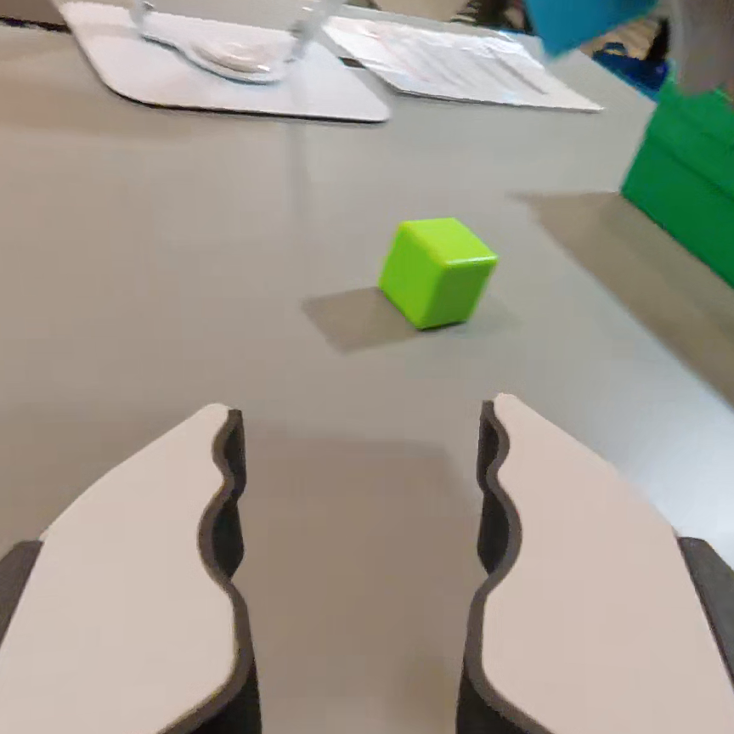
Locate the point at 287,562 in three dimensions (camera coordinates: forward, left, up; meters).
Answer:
(0.239, 0.029, -0.073)

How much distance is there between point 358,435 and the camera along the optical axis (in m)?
0.301

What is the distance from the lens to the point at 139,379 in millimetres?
289

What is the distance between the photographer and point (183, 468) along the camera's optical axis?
0.105m

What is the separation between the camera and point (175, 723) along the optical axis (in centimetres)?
6.4

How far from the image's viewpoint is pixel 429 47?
2.594 feet

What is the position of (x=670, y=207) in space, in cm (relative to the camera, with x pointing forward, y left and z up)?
(58.4, -24.8, 12.2)

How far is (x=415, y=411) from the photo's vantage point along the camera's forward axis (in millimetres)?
324

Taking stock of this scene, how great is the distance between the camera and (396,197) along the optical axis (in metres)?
0.493

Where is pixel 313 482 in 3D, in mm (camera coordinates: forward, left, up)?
(271, 22, -49)

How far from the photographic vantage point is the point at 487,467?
12.7 cm

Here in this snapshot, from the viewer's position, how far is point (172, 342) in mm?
312
